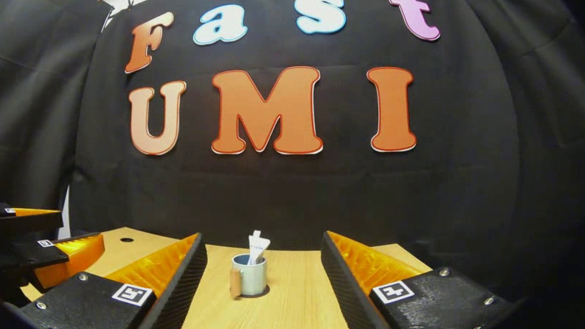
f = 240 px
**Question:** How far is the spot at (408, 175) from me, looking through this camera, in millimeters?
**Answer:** 665 millimeters.

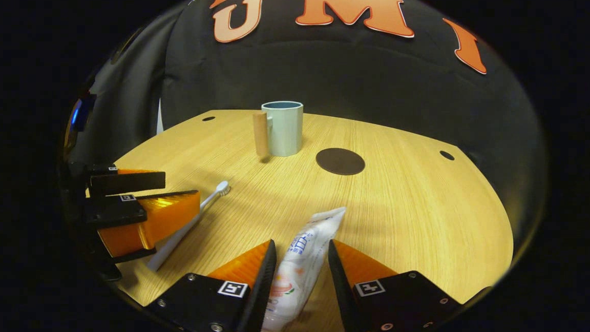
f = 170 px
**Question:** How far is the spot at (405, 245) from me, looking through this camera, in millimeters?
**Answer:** 135 millimeters.

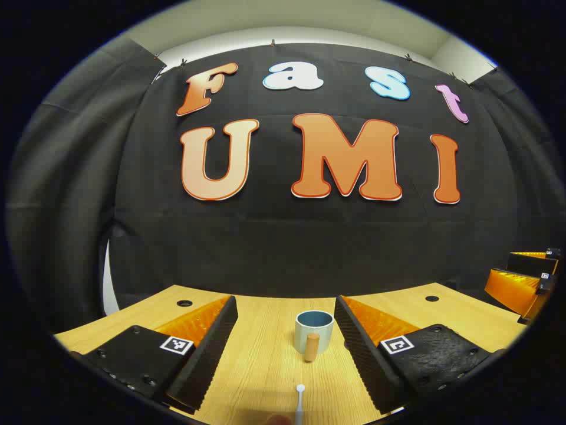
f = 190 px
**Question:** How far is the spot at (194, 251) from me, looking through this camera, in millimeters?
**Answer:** 601 millimeters.

